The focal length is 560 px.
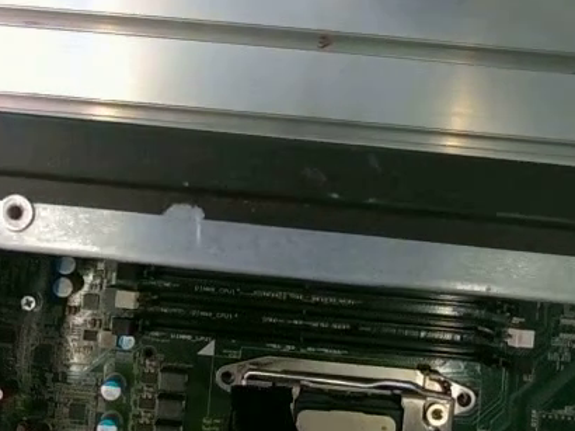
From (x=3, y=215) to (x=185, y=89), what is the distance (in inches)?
7.25

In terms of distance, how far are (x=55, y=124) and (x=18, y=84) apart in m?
0.19

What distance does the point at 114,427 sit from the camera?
209 mm

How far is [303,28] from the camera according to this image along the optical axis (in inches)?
9.97

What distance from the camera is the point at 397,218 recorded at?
77 mm

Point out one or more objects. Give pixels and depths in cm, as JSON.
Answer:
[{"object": "cover", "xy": [340, 381], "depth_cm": 22.2}]

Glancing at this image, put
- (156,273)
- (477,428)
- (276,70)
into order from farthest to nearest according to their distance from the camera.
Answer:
(276,70)
(477,428)
(156,273)

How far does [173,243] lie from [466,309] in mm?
179

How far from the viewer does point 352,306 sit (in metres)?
0.23

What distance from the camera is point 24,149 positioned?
7.1 centimetres

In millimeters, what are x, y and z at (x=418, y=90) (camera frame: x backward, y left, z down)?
(-259, -59, -57)

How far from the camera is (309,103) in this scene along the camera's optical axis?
0.25m

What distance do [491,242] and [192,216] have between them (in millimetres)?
40

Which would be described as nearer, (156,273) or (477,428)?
(156,273)

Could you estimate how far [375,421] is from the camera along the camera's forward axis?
0.22 metres

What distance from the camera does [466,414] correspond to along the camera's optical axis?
0.23m

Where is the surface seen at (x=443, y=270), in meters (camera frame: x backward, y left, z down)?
(-0.077, -0.021, 0.007)

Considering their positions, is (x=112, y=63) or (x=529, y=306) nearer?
(x=529, y=306)
